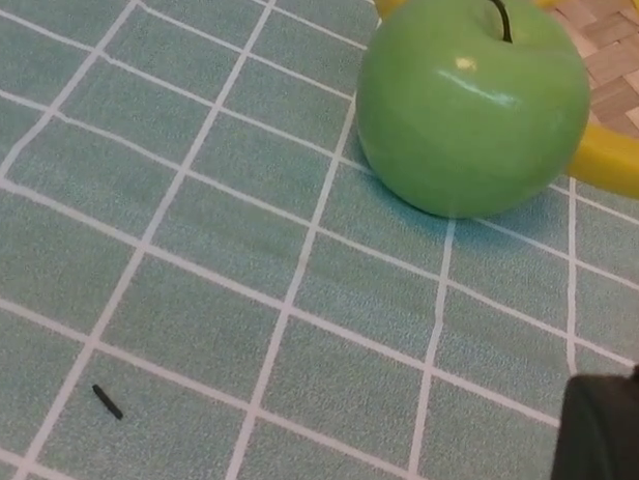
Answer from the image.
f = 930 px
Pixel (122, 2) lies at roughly 36.5 centimetres from the camera.
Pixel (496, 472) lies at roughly 28.0 centimetres from the camera.
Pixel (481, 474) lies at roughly 27.7 centimetres from the camera.
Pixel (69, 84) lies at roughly 32.3 centimetres from the camera.
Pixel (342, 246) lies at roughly 31.9 centimetres from the camera.
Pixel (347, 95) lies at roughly 37.9 centimetres from the camera.
